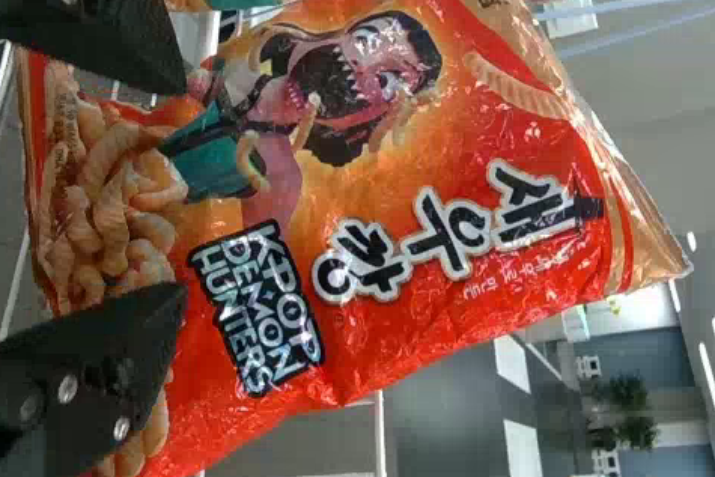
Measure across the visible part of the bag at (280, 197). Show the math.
Actual size ≈ 19.7 cm
Opposite edges: (50, 300), (563, 71)
Apparent size = √((563 − 50)² + (300 − 71)²) = 562 px
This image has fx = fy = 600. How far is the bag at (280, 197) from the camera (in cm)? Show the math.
Depth = focal length × actual size ÷ apparent size = 600 × 19.7 ÷ 562 = 21.0 cm
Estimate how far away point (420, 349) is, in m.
0.200
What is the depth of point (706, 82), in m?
1.267
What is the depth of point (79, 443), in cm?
11.4
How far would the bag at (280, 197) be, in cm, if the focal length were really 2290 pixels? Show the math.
Depth = focal length × actual size ÷ apparent size = 2290 × 19.7 ÷ 562 = 80.3 cm
